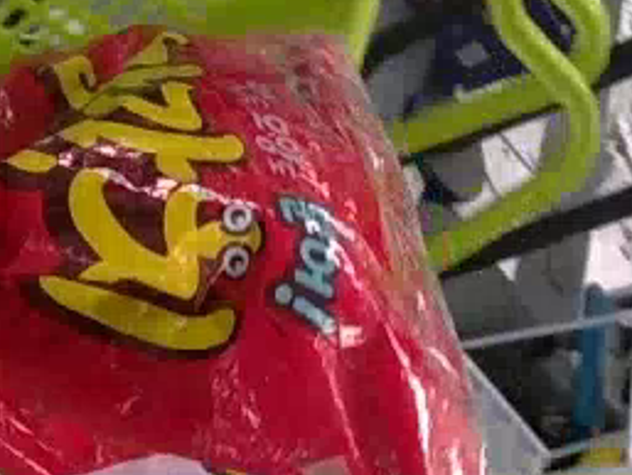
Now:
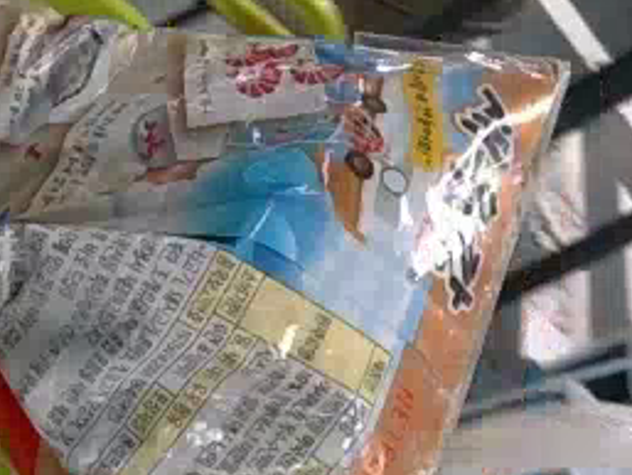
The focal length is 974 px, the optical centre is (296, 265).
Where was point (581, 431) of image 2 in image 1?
out of view
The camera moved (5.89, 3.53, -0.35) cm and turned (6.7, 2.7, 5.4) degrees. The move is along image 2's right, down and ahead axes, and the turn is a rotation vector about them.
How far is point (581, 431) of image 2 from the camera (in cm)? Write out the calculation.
Same point in image 1: out of view, so can't triangulate
Depth by eye ~ 27.2 cm
